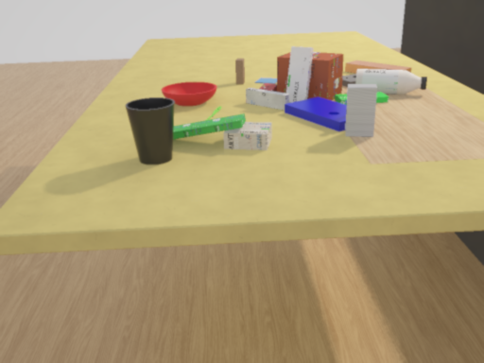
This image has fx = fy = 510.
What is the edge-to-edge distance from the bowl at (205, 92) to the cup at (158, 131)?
Approx. 27.3 cm.
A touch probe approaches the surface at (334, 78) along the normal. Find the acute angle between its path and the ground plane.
Approx. 0 degrees.
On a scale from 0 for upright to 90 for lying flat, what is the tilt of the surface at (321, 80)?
Approx. 0 degrees.
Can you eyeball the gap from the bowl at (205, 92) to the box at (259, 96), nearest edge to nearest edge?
Approx. 7.0 cm.
